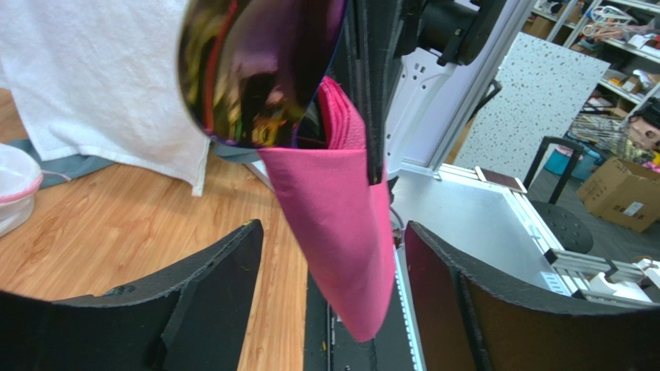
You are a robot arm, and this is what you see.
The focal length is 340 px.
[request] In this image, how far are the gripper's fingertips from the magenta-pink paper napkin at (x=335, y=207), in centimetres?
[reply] 3.5
